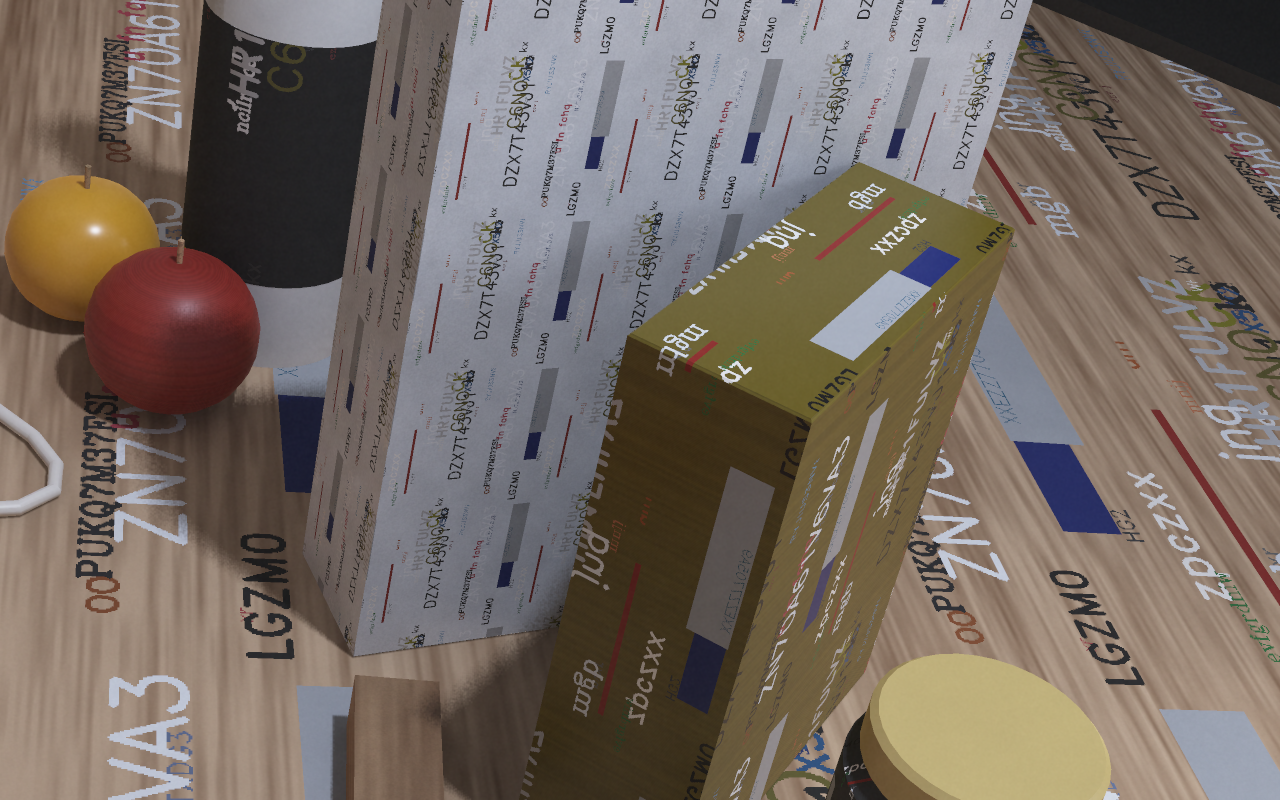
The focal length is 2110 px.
pixel 543,650 vs the box at 761,495, which is further away
pixel 543,650

Not the pixel distance, the real one: how far is the box at 761,495 from pixel 1065,776, in centimetres?
about 11.3 centimetres

Depth estimate for pixel 505,657, please. I need it in centimetres.
about 77.4 centimetres

What distance separates pixel 1065,776 from the camera, in centimetres?
about 57.1 centimetres

How far is pixel 950,783 from where the picture was taken, in centimetres?
about 55.9 centimetres

Depth of pixel 1011,460 from the viewer, in centimetres?
about 95.8 centimetres

What is the distance between the camera and pixel 686,297, in centimetres?
about 61.9 centimetres

